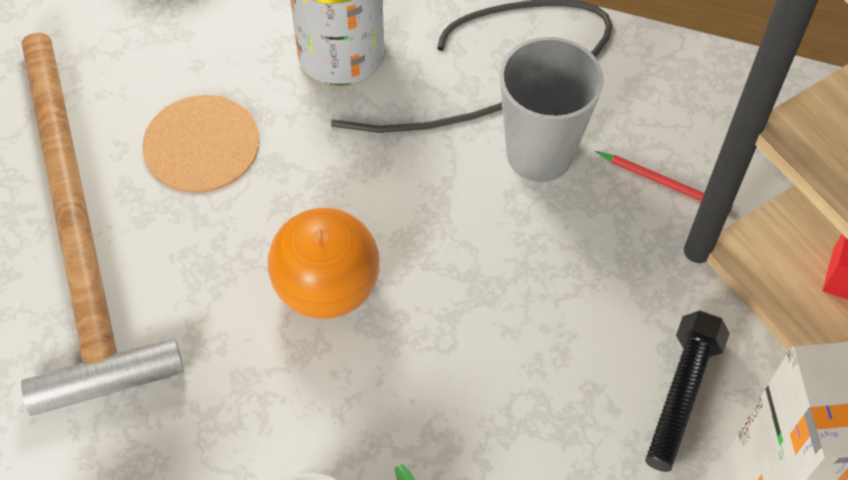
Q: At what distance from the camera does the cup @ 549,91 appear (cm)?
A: 95.9
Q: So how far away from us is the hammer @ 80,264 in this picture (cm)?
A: 90.0
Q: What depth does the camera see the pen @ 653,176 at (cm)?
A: 96.5
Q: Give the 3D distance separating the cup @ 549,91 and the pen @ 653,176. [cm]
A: 10.7
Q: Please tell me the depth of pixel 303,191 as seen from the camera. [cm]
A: 96.4
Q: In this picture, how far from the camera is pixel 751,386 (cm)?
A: 88.1
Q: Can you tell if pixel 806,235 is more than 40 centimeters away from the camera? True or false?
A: True
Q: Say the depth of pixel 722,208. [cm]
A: 86.5
